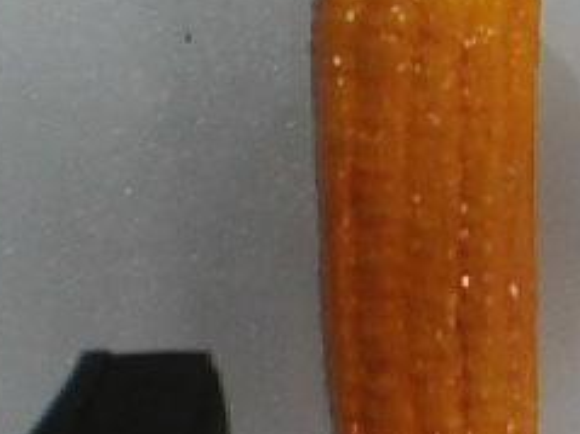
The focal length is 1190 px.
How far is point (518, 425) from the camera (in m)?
0.216
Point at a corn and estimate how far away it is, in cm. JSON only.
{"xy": [425, 1], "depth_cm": 22.3}
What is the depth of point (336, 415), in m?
0.220
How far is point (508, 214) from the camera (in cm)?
22.0
